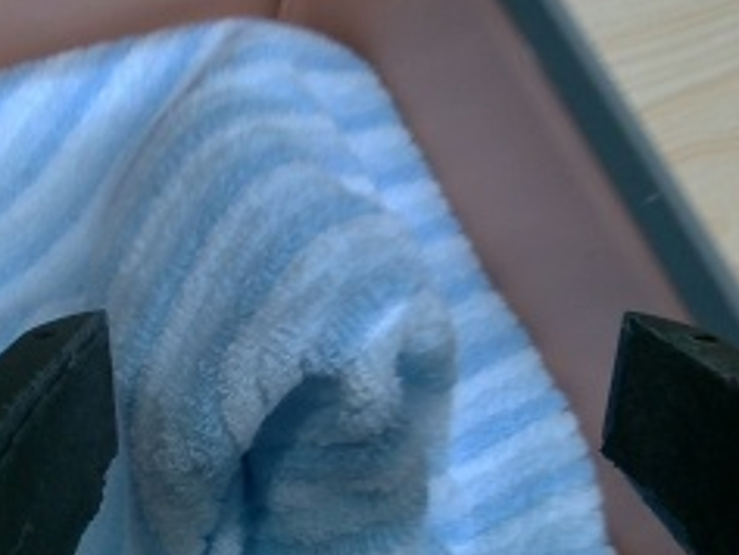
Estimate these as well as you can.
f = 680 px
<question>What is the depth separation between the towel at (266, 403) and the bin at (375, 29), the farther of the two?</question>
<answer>approx. 8.2 cm</answer>
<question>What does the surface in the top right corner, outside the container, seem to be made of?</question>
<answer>It seems to be made of light-coloured wood.</answer>
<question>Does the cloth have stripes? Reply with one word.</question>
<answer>Yes</answer>
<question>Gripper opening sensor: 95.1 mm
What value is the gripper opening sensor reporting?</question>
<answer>95.1 mm</answer>
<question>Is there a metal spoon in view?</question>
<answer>No, there isn't.</answer>
